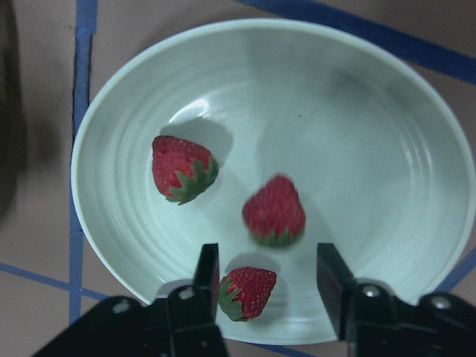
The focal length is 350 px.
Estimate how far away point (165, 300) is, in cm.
10.6
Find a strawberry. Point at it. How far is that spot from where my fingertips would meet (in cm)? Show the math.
Where the fingertips would meet: at (269, 261), depth ≈ 15.9 cm
Strawberry: at (184, 166), depth ≈ 15.8 cm
Ahead = object depth − fingertip depth = 15.8 − 15.9 = -0.1 cm
Right of the fingertips ≈ -3.9 cm
Down from the fingertips ≈ -4.3 cm
Distance = √(ahead² + right² + down²) = √((-0.1)² + (-3.9)² + (-4.3)²) = 5.8 cm
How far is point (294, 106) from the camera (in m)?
0.161
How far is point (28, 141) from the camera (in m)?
0.198
